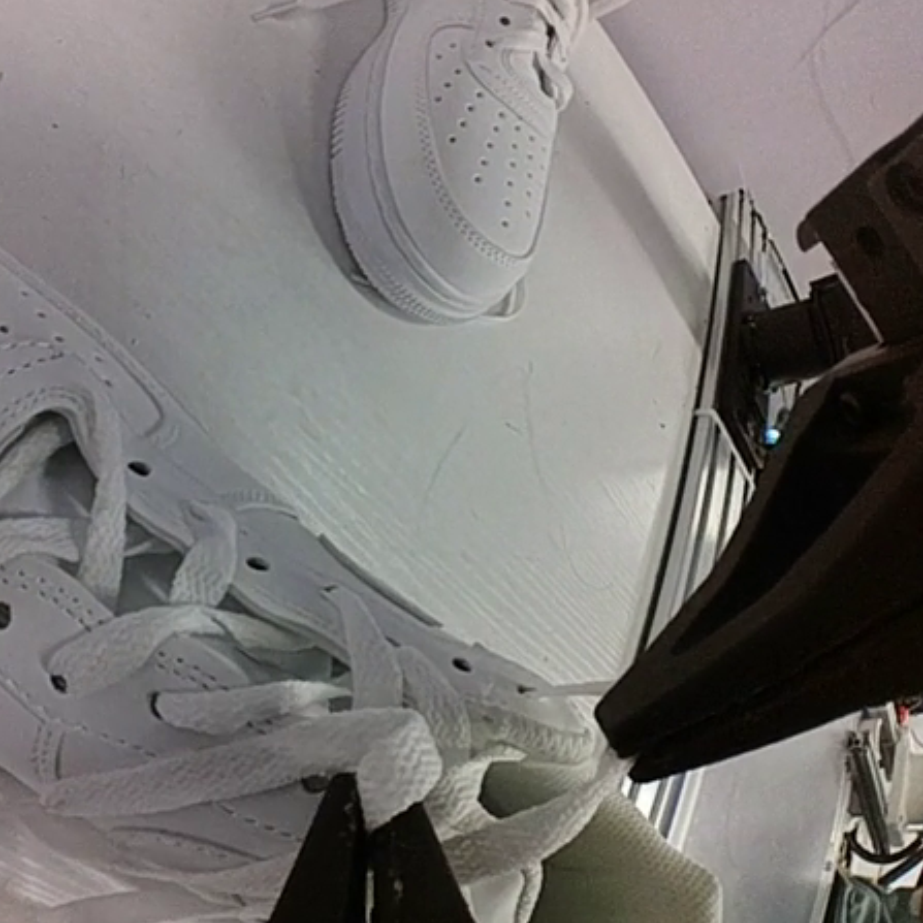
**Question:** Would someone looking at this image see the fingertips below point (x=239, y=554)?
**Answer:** Yes.

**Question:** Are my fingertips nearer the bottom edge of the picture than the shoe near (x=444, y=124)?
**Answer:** Yes.

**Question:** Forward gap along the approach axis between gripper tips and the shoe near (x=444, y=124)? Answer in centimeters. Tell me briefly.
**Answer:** Around 19 cm forward.

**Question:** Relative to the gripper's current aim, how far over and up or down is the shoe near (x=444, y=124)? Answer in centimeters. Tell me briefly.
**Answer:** Move 2 cm right and 9 cm up.

